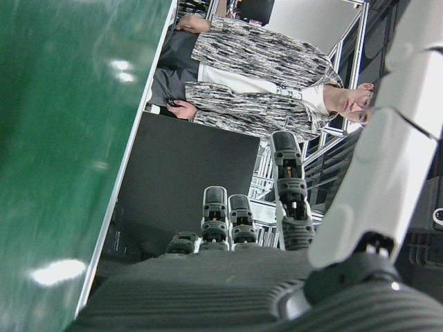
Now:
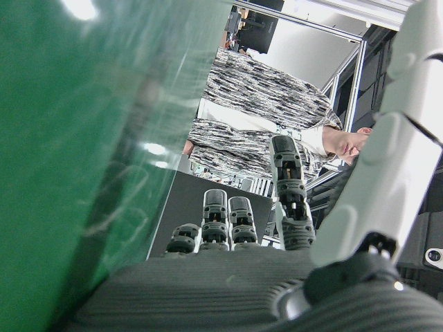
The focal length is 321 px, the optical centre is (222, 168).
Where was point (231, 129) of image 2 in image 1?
[232, 92]
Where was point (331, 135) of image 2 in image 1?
[331, 93]
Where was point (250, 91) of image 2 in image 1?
[248, 53]
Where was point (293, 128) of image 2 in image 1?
[294, 88]
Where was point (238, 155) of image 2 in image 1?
[241, 118]
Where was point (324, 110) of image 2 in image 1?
[324, 68]
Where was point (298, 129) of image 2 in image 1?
[299, 89]
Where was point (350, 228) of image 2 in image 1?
moved
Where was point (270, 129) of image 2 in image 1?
[271, 90]
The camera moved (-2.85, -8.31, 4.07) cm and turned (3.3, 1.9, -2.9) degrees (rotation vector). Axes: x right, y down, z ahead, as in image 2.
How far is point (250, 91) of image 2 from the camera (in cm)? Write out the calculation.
Match in image 1: (248, 53)
Lens distortion: small
Corrected for the turn = (248, 53) rotated by (-3.3, -1.9, 2.9) degrees = (242, 75)
Parallax in y = 75 - 91 = -16 px
Pixels from centre = 75 - 168 = -93 px
Depth = (focal length * move down - pixels from centre * move ahead) / parallax = (321 * (-8.31) - (-93) * 4.07) / (-16) = (-2667.51 - (-378.51)) / (-16) = -2289 / (-16) = 143.1 cm
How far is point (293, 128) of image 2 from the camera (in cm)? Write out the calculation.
Match in image 1: (294, 88)
Lens distortion: small
Corrected for the turn = (294, 88) rotated by (-3.3, -1.9, 2.9) degrees = (286, 111)
Parallax in y = 111 - 128 = -17 px
Pixels from centre = 111 - 168 = -57 px
Depth = (focal length * move down - pixels from centre * move ahead) / parallax = (321 * (-8.31) - (-57) * 4.07) / (-17) = (-2667.51 - (-231.99)) / (-17) = -2435.52 / (-17) = 143.3 cm
